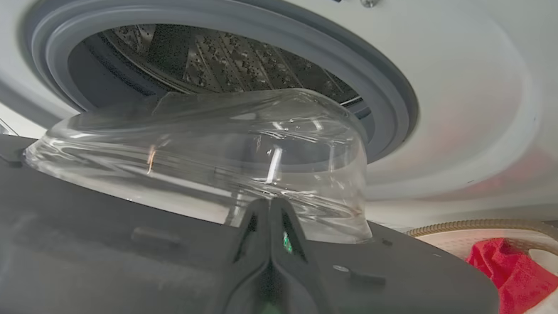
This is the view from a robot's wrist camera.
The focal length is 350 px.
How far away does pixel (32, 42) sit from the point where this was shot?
0.221 metres.
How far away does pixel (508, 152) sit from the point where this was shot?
0.286 metres.
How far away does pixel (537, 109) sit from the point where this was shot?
0.212 metres.
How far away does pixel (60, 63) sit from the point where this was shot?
0.242 metres.
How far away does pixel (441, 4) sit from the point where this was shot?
0.149 metres.
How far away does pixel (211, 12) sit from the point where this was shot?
0.172 metres.
